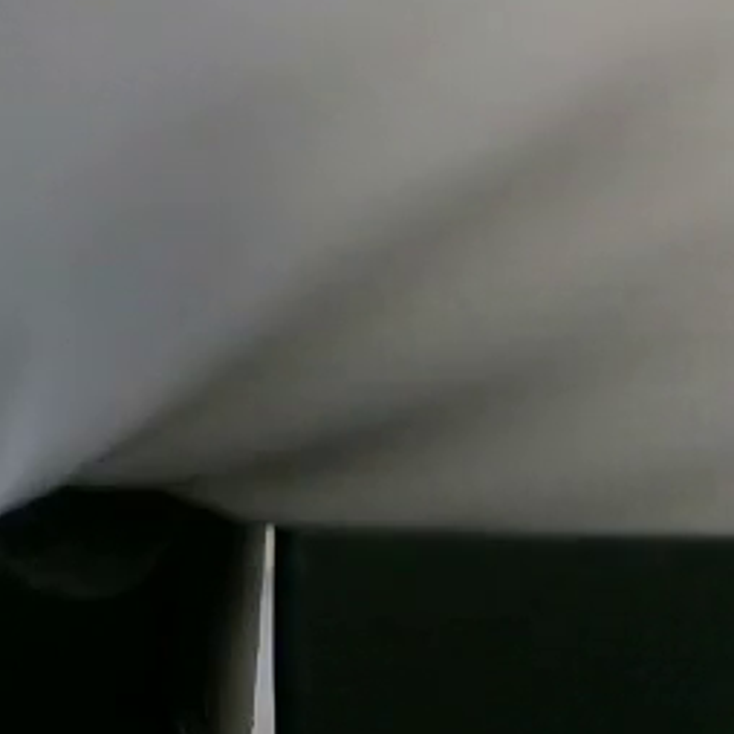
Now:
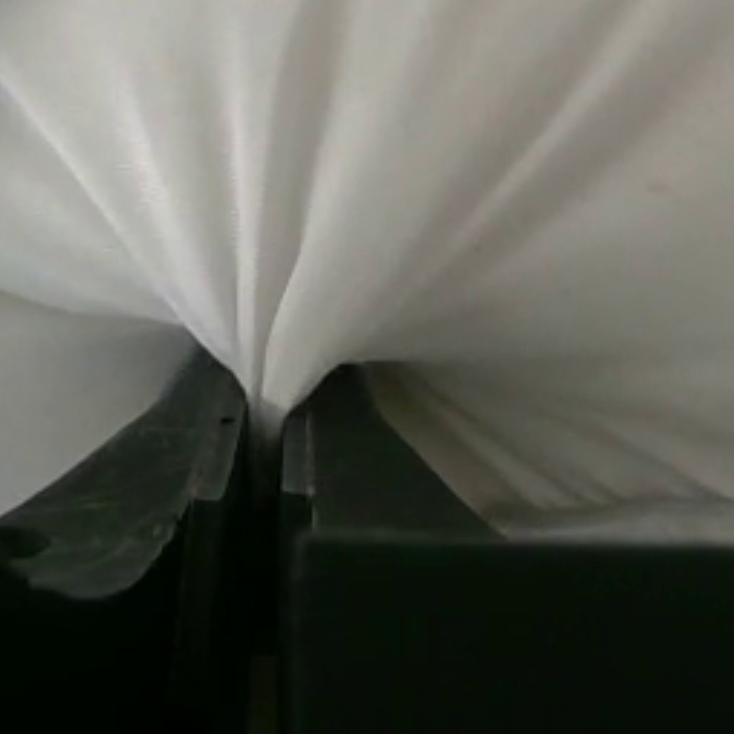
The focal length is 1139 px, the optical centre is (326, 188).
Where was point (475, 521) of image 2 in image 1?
on the gripper
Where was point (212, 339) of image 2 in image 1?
moved
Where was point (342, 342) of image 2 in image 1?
moved
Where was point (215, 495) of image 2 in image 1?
on the gripper
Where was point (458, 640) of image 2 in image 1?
on the gripper
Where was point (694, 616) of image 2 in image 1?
on the gripper
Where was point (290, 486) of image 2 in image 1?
on the gripper
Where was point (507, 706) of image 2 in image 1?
on the gripper
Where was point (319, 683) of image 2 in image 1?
on the gripper
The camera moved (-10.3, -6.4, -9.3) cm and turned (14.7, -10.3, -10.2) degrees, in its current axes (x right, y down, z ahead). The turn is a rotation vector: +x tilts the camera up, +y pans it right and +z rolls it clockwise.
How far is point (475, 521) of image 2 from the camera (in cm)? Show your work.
Same point in image 1: it moves with the camera, so can't triangulate
Depth by eye: about 7.8 cm
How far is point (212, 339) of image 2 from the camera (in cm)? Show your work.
Same point in image 1: it moved, so can't triangulate
Depth by eye: about 13.0 cm
